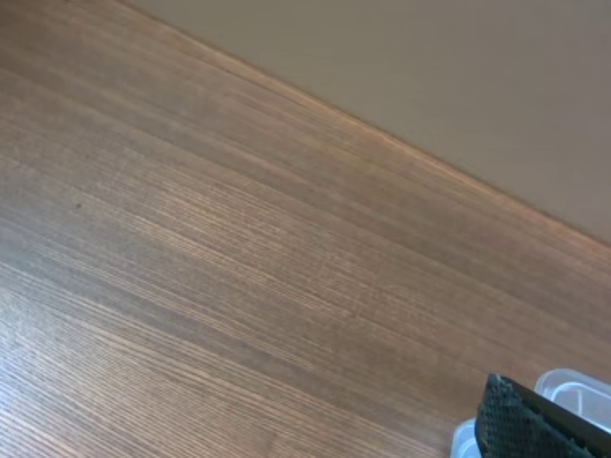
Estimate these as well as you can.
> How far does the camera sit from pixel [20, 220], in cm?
34.7
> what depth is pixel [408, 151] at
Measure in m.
0.494
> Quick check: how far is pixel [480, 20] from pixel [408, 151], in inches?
5.3
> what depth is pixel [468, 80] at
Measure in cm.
42.7
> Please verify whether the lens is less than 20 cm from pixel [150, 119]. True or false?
false
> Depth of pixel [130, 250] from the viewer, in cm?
36.4
